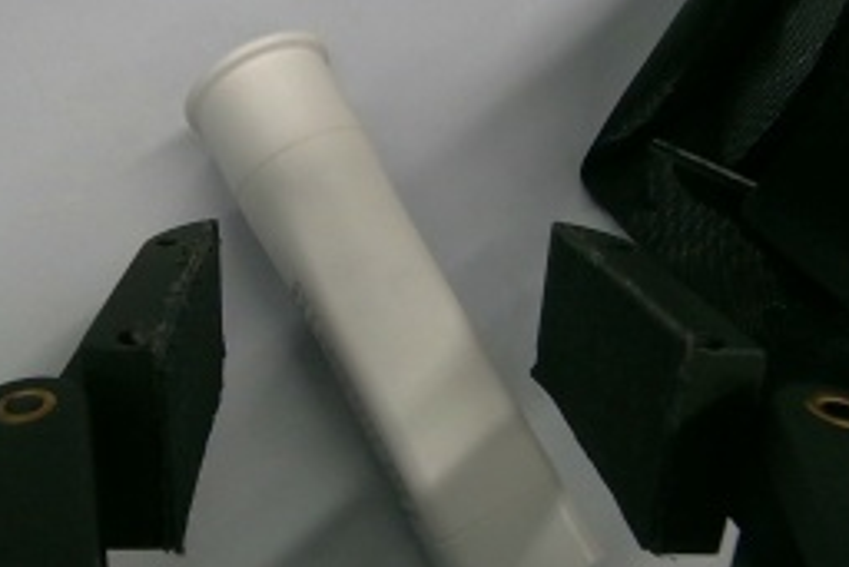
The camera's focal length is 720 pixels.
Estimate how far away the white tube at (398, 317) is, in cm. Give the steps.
True size ≈ 1.9 cm
Edge pixels: (334, 353), (450, 290)
Apparent size = √((450 − 334)² + (353 − 290)²) = 132 px
Distance = focal length × true size ÷ apparent size = 720 × 1.9 ÷ 132 = 10.4 cm
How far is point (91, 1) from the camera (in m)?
0.147
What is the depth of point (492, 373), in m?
0.101
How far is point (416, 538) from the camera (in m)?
0.112
